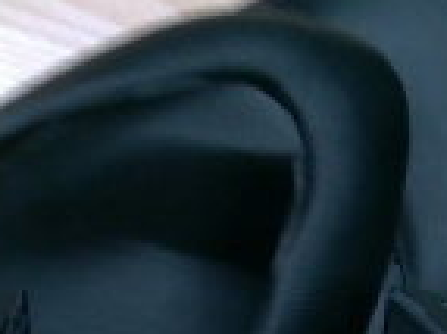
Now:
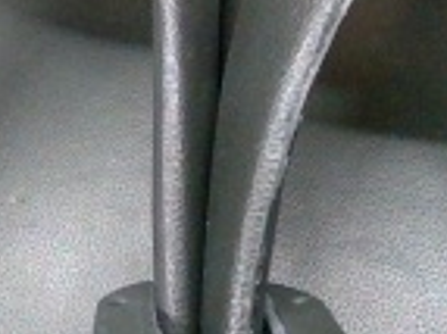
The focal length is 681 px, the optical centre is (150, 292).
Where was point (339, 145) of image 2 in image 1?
out of view
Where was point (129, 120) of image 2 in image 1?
out of view
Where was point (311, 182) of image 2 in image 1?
out of view
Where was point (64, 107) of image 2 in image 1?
out of view
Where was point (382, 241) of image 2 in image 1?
out of view
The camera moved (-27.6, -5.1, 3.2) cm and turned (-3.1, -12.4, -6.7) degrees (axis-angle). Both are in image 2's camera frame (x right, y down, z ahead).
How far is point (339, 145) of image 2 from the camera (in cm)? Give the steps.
In image 1: out of view, so can't triangulate
Depth by eye ≈ 13.8 cm
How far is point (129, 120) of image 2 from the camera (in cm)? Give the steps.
In image 1: out of view, so can't triangulate
Depth by eye ≈ 14.8 cm
